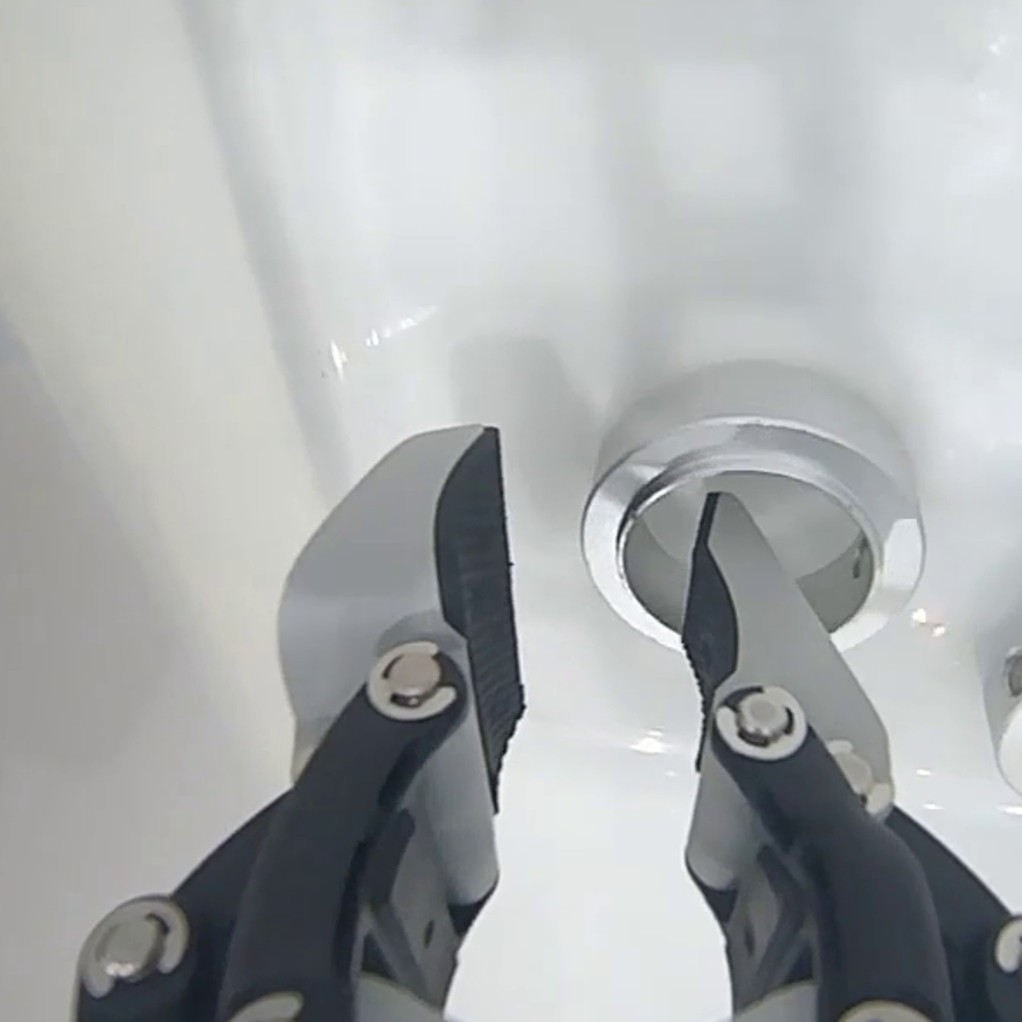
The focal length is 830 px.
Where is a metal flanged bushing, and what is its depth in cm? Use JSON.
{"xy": [815, 464], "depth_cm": 11.4}
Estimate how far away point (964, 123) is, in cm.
9.1
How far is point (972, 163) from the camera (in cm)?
9.4
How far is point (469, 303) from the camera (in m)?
0.118
